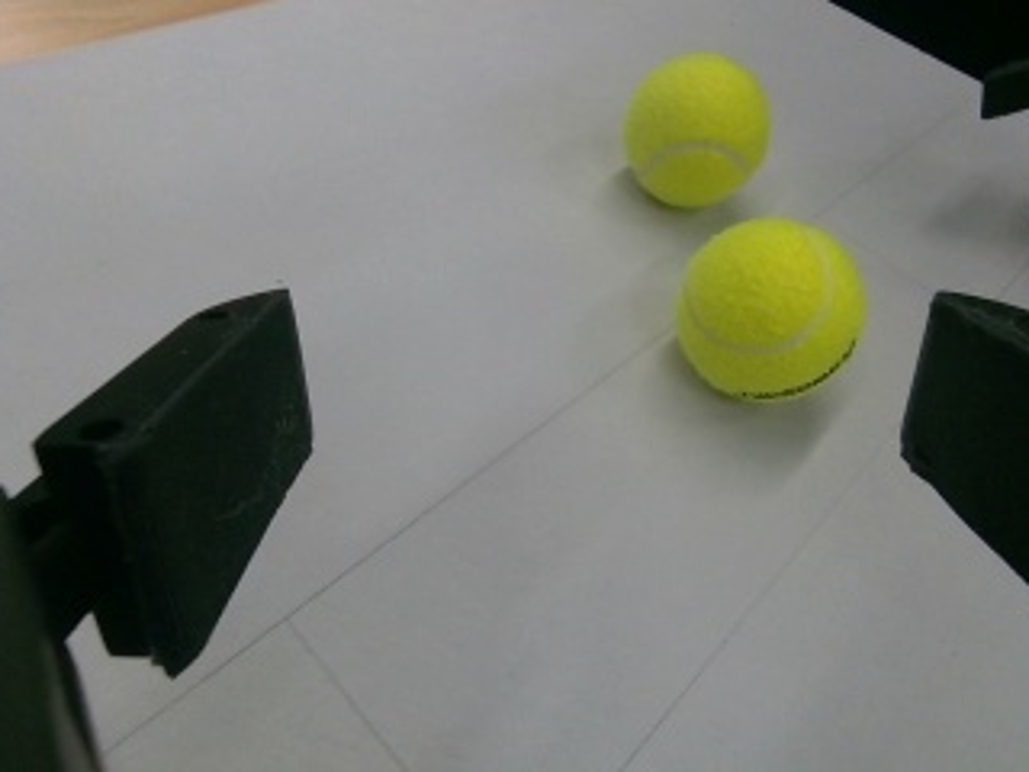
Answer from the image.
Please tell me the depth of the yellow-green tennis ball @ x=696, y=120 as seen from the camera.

About 29.2 centimeters

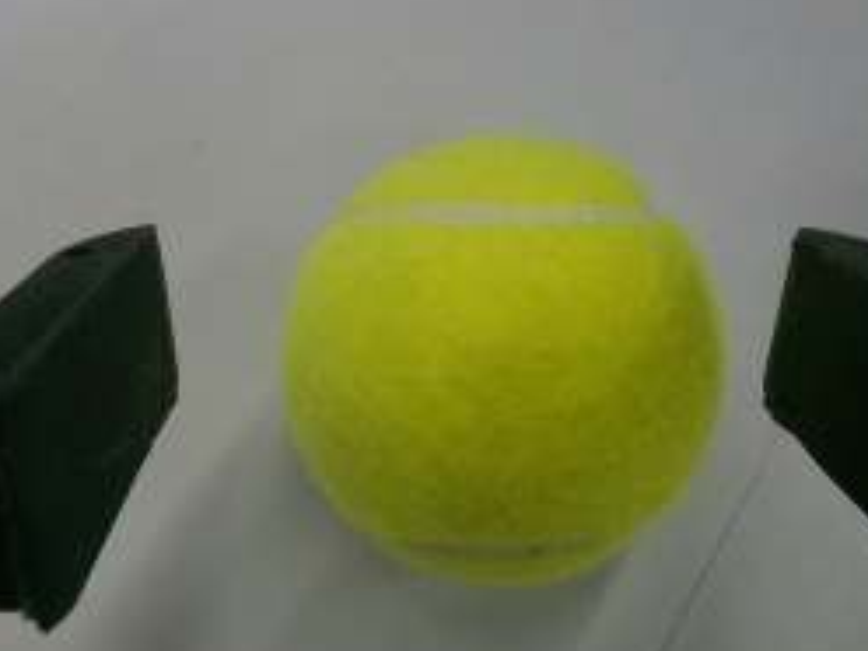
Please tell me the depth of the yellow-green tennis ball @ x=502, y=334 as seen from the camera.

About 8.8 centimeters

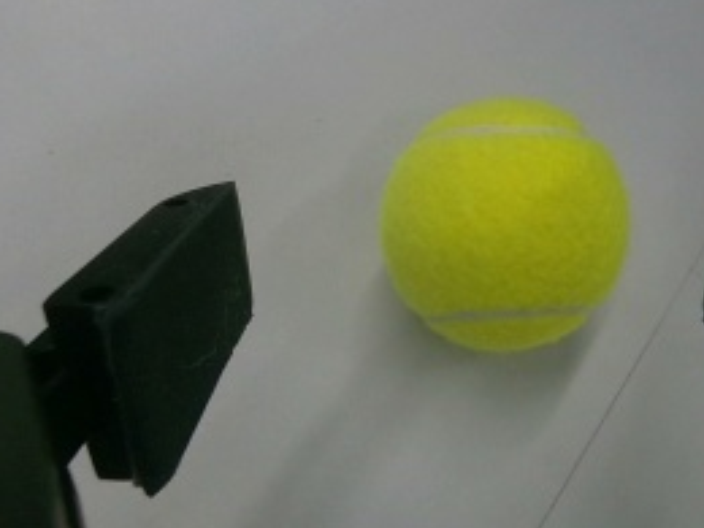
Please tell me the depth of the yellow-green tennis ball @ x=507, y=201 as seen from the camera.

About 13.0 centimeters

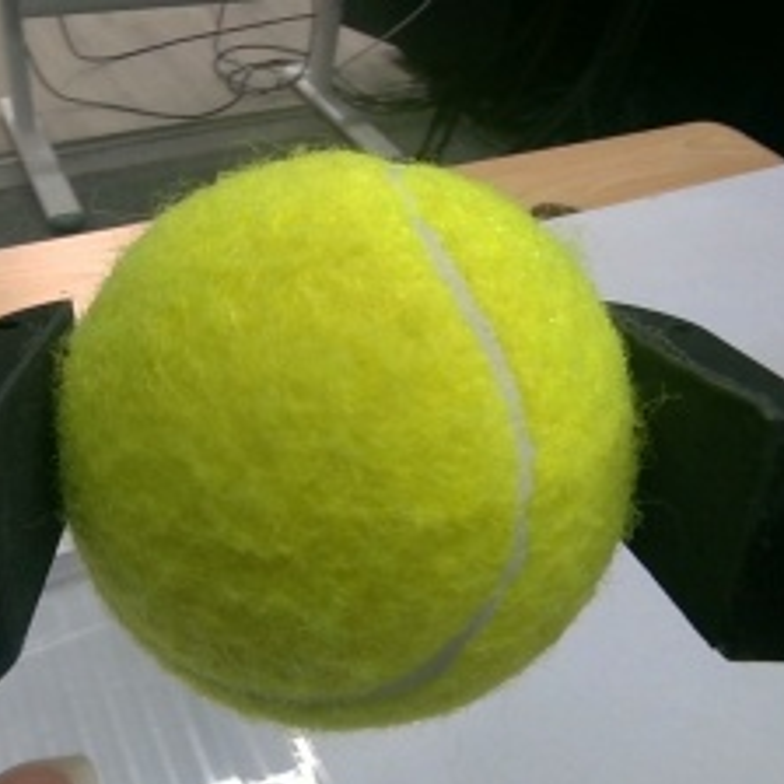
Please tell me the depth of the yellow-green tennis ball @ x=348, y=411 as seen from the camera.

About 7.4 centimeters

